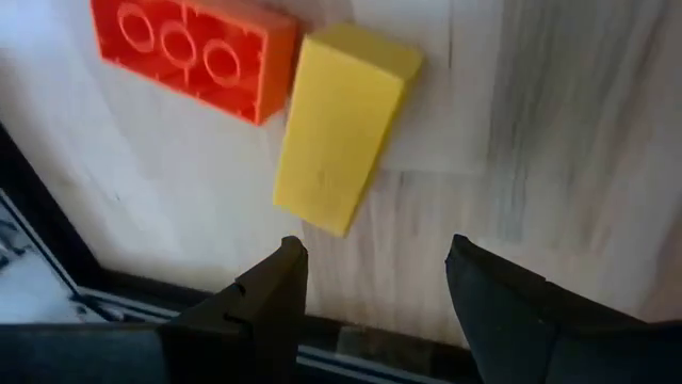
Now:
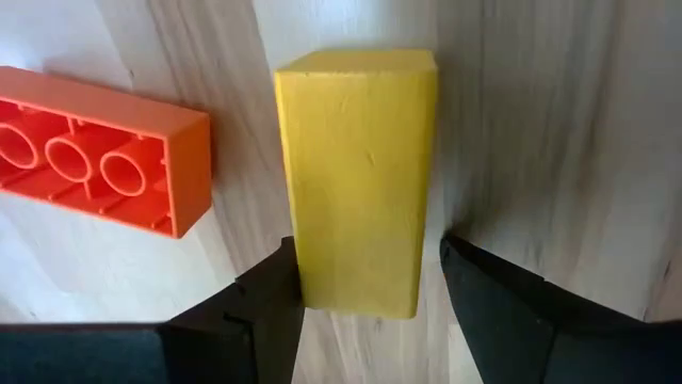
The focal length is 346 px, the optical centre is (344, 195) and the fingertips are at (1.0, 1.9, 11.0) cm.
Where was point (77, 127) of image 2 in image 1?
[191, 16]
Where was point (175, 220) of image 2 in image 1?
[259, 109]
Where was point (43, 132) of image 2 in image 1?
[162, 20]
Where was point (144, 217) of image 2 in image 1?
[233, 104]
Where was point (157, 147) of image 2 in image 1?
[256, 43]
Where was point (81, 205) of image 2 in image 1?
[182, 87]
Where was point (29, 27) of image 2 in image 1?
out of view
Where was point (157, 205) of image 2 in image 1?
[246, 95]
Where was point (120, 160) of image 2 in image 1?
[222, 52]
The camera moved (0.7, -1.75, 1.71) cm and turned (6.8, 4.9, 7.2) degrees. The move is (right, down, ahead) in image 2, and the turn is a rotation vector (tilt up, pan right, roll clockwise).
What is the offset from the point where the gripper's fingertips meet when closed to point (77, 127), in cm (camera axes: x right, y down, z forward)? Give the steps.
Match in image 1: (191, 16)
Lens distortion: small
Without the rotation = (191, 16) rotated by (-6.8, -4.9, -7.2) degrees = (144, 80)
Parallax in x = 144 - 77 = 67 px
Pixels from centre = 144 - 344 = -200 px
Depth = (focal length * move right - pixels from centre * move ahead) / parallax = (346 * 0.7 - (-200) * 1.71) / 67 = (242.2 - (-342)) / 67 = 584.2 / 67 = 8.7 cm
Right of the camera = (x - centre x) * depth / focal length = (77 - 344) * 8.7 / 346 = -6.7 cm
Down from the camera = (y - centre y) * depth / focal length = (127 - 195) * 8.7 / 346 = -1.7 cm
Offset = (right, down, depth) - fingertips = (-6.7, -1.7, 8.7) - (1.0, 1.9, 11.0) = (-7.7, -3.6, -2.3) cm
Is that point where the fingertips would close? no
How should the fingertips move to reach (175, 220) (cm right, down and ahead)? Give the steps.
Match in image 1: (259, 109)
Lens distortion: small
Without the rotation = (259, 109) rotated by (-6.8, -4.9, -7.2) degrees = (221, 163)
Parallax in y = 163 - 220 = -57 px
Pixels from centre = 163 - 195 = -32 px
Depth = (focal length * move down - pixels from centre * move ahead) / parallax = (346 * (-1.75) - (-32) * 1.71) / (-57) = (-605.5 - (-54.72)) / (-57) = -550.78 / (-57) = 9.7 cm
Right of the camera = (x - centre x) * depth / focal length = (175 - 344) * 9.7 / 346 = -4.7 cm
Down from the camera = (y - centre y) * depth / focal length = (220 - 195) * 9.7 / 346 = 0.7 cm
Offset = (right, down, depth) - fingertips = (-4.7, 0.7, 9.7) - (1.0, 1.9, 11.0) = (-5.7, -1.2, -1.3) cm
Is that point where the fingertips would close? no
